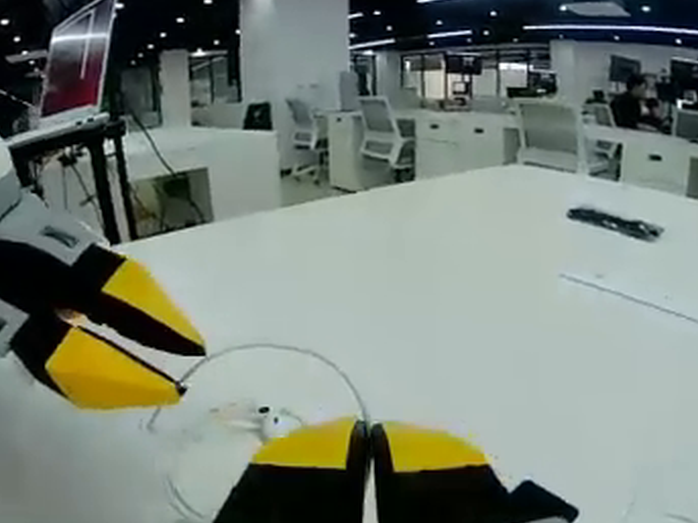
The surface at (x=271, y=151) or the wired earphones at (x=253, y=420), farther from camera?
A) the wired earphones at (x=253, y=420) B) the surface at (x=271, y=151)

B)

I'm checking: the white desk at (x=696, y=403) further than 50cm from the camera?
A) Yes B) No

B)

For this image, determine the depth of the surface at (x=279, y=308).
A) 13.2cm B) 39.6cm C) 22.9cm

B)

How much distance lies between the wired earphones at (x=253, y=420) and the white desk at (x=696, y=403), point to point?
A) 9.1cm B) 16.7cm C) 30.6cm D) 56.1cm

C)

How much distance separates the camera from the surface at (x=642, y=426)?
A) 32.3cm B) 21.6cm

B)

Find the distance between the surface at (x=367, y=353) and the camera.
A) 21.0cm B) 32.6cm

B)

